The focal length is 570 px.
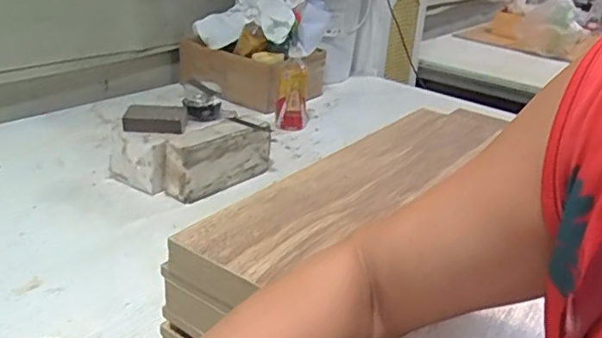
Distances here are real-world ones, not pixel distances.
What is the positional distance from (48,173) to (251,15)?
25.82 inches

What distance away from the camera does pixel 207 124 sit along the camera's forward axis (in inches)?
40.77

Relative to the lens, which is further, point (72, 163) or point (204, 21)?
point (204, 21)

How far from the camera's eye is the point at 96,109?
1352 mm

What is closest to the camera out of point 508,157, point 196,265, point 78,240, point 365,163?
point 508,157

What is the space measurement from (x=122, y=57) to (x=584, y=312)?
4.484ft

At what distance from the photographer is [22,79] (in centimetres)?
123.9

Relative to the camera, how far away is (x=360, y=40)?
1701 mm

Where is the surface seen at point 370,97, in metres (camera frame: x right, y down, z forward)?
(0.203, -0.211, 1.670)

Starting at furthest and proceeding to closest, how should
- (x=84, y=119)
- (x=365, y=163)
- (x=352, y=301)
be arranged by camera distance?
1. (x=84, y=119)
2. (x=365, y=163)
3. (x=352, y=301)

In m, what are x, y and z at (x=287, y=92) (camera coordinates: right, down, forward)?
(-0.029, -0.168, 1.259)

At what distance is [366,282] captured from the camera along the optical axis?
0.38m

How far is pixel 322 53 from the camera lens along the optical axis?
1.50 metres

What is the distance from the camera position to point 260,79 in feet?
4.52

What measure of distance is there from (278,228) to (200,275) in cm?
9.1

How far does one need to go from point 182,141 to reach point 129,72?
0.61 meters

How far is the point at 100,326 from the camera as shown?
659mm

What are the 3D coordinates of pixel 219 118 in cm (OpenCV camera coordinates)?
(-15.1, -9.4, 106.0)

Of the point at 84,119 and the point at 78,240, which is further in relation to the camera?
the point at 84,119

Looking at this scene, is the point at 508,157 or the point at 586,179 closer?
the point at 586,179

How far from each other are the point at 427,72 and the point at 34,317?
1770 millimetres

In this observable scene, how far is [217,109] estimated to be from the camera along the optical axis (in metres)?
1.06

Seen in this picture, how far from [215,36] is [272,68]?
16.6cm
